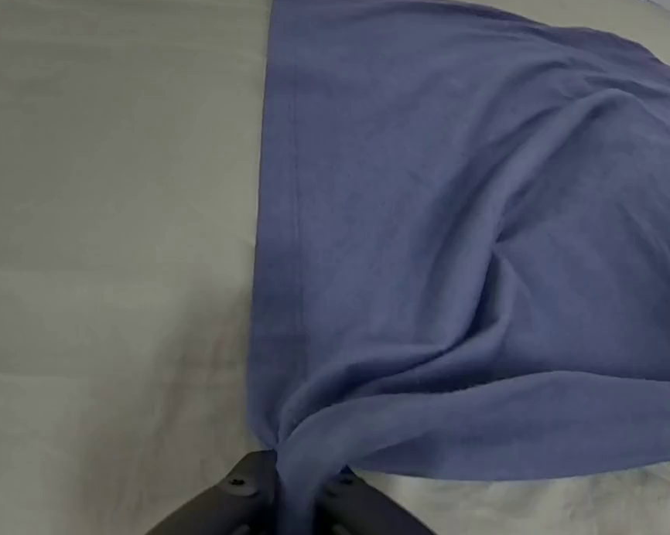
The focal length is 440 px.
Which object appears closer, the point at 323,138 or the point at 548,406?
the point at 548,406

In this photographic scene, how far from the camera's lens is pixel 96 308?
0.166 metres

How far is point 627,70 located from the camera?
0.387 metres

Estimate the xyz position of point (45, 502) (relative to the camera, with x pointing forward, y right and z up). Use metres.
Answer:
(0.119, -0.101, -0.086)

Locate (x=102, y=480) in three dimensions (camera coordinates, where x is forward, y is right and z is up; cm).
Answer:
(13.0, -8.1, -7.7)

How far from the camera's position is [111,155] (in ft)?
0.711

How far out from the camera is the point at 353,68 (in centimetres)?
29.3

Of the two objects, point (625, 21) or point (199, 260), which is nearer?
point (199, 260)

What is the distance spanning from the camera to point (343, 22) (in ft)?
1.112

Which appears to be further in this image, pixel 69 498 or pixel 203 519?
pixel 69 498

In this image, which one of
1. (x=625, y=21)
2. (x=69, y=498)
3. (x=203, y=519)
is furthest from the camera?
(x=625, y=21)

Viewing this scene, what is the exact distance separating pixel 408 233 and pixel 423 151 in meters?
0.064

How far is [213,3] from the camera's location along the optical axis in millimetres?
343

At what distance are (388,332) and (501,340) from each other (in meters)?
0.050

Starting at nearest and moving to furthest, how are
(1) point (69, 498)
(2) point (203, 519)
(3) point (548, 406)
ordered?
(2) point (203, 519), (1) point (69, 498), (3) point (548, 406)

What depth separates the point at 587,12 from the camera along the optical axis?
0.538 m

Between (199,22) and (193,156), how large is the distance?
0.578ft

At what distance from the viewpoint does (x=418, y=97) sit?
27.9cm

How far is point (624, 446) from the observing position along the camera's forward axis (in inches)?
6.35

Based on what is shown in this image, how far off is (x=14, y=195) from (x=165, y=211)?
9.1 centimetres

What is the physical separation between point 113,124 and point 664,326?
337 mm

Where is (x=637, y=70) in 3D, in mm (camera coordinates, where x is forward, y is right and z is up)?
(394, 349, 218)

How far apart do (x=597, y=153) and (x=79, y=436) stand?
340 mm
